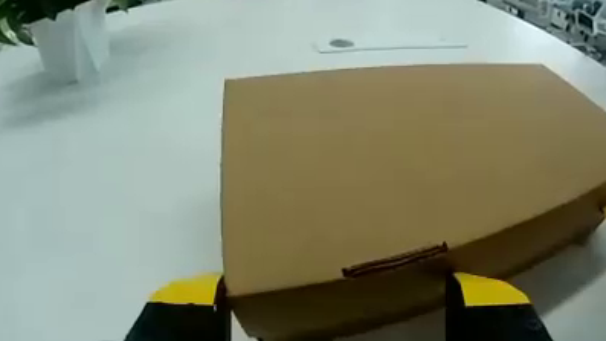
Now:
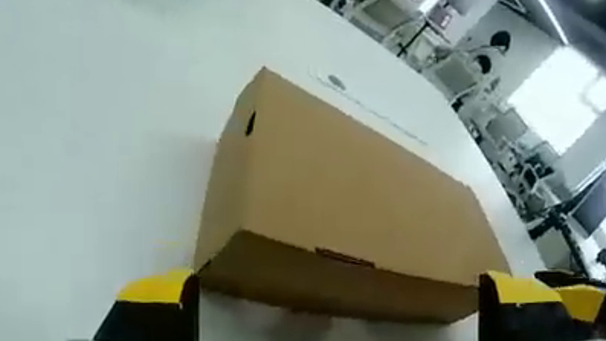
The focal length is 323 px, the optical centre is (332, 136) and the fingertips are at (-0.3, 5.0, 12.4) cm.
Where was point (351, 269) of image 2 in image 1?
[415, 266]
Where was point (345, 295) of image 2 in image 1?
[422, 292]
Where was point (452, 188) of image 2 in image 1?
[522, 74]
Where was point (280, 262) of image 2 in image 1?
[312, 303]
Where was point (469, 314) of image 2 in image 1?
[603, 218]
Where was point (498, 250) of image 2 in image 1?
[597, 113]
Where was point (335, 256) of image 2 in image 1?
[376, 267]
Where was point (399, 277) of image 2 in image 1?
[488, 239]
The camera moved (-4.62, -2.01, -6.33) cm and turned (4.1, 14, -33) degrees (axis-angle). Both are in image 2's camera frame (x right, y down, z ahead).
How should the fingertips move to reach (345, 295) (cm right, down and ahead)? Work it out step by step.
In image 1: (422, 292)
Lens distortion: large, but it mostly cancels out here
With the camera's turn undone = (422, 292) rotated by (-4.1, -14, 33) degrees = (238, 323)
Shift in x = 238 − 345 = -107 px
Pixels from centre = 238 − 332 = -94 px
Depth = (focal length × move right − pixels from centre × move ahead) / shift = (323 × (-4.62) − (-94) × (-6.33)) / (-107) = (-1492.26 − 595.02) / (-107) = -2087.28 / (-107) = 19.5 cm
Right of the camera ≈ 0.9 cm
Down from the camera ≈ 10.6 cm
From the fingertips = (right, down, depth) − fingertips = (0.9, 10.6, 19.5) − (-0.3, 5.0, 12.4) = (1.2, 5.6, 7.1) cm
Between the fingers? no
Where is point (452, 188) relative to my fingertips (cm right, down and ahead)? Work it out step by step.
In image 1: (522, 74)
Lens distortion: too large to triangulate
Depth ≈ 32.6 cm
Right of the camera ≈ 12.9 cm
Down from the camera ≈ 5.6 cm
From the fingertips = (right, down, depth) − fingertips = (12.9, 5.6, 32.6) − (-0.3, 5.0, 12.4) = (13.2, 0.6, 20.2) cm
Between the fingers? no
